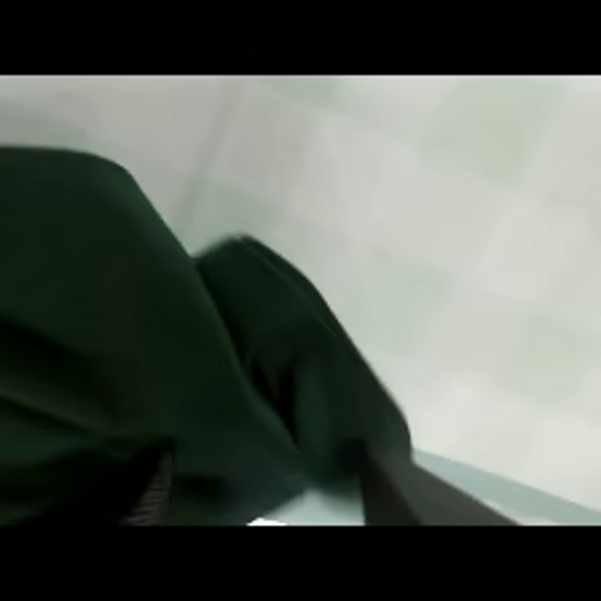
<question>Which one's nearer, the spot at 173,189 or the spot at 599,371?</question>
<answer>The spot at 173,189.</answer>
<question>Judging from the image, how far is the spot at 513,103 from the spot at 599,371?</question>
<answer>134 mm.</answer>
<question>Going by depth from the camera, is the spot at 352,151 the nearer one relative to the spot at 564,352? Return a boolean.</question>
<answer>True</answer>
